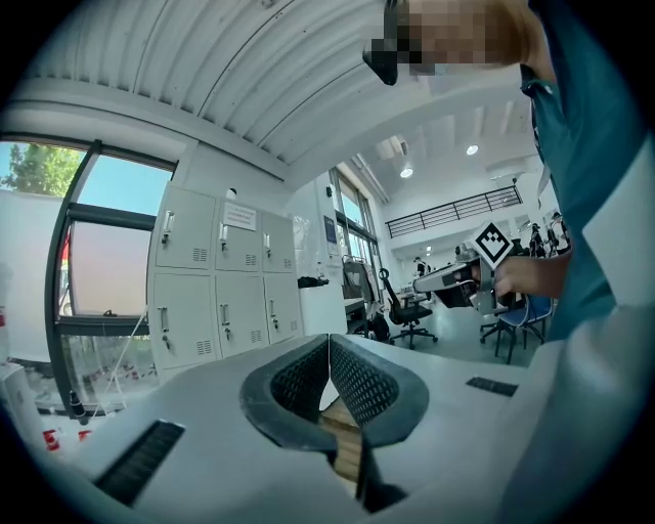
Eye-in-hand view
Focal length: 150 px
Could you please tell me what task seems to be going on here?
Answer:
A person seems to be holding or operating a handheld device with a black-and-white marker on it, though the exact task isn't clear.
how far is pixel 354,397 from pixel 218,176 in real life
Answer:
The distance is about 1.89 metres.
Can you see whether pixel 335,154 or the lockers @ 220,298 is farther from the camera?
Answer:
I'd go with pixel 335,154.
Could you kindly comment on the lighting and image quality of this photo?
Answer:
The scene is brightly lit, with strong fisheye distortion, dark corners and a pixelated patch over the person's face.
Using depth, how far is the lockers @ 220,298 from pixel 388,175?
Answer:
Roughly 7.74 metres.
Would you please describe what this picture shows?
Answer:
A wide-angle view from a gripper with dark textured fingers shows a bright indoor room with light-coloured lockers, large windows, office chairs and a person in a teal top on the right.
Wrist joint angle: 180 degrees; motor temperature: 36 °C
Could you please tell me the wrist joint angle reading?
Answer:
180 degrees
